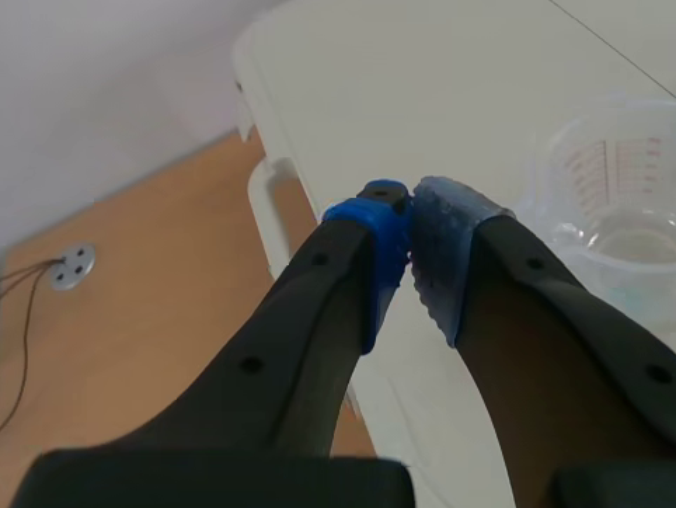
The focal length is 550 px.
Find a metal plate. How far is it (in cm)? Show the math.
Location: (68, 274)
Opposite edges: (52, 286), (92, 245)
Apparent size = √((92 - 52)² + (286 - 245)²) = 57 px
Actual size ≈ 7.4 cm
Depth = focal length × actual size / apparent size = 550 × 7.4 / 57 = 71.4 cm
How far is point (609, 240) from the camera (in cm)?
31.9
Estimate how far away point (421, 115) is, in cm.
42.9
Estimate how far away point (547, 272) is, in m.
0.076
